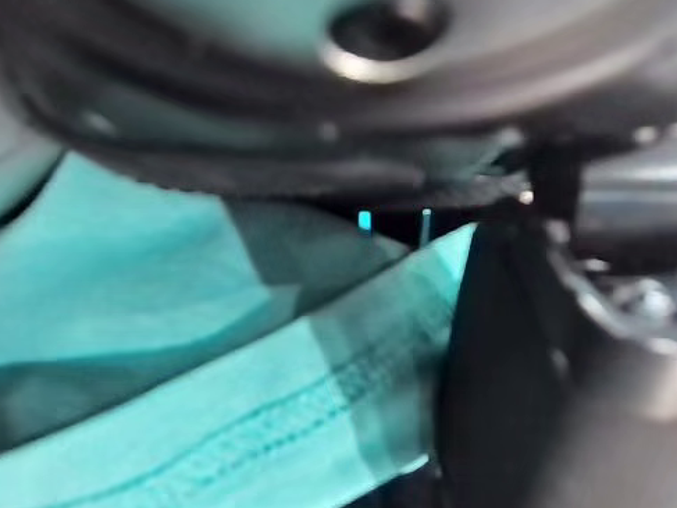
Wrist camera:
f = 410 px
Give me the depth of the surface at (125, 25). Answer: The distance from the camera to the surface at (125, 25) is 4.8 centimeters.
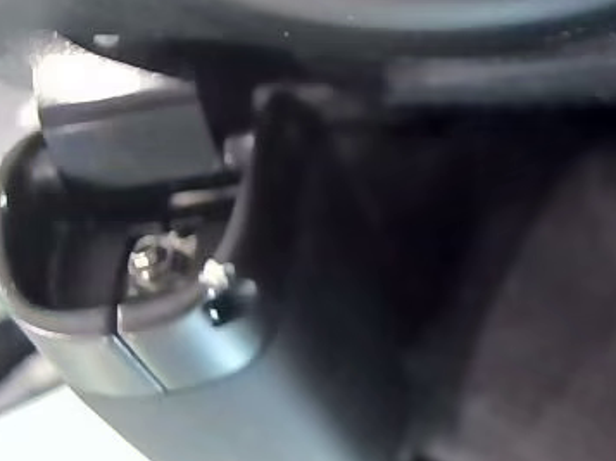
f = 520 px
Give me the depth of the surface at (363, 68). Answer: The distance from the camera to the surface at (363, 68) is 6.1 centimeters.
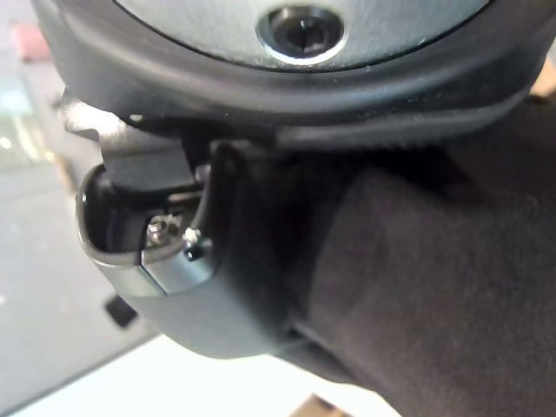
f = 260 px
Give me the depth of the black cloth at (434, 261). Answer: The distance from the camera to the black cloth at (434, 261) is 7.0 centimeters.
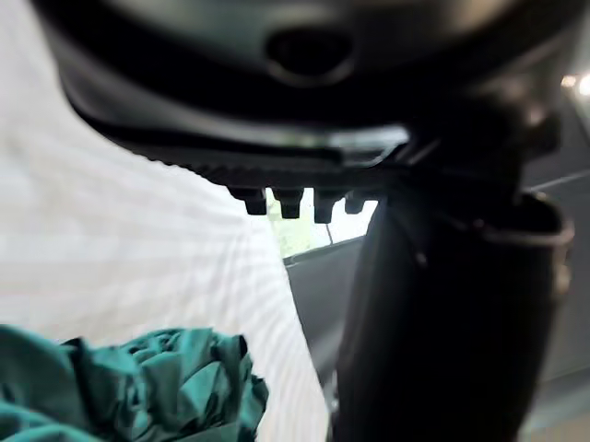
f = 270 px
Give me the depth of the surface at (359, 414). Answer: The distance from the camera to the surface at (359, 414) is 6.7 centimeters.
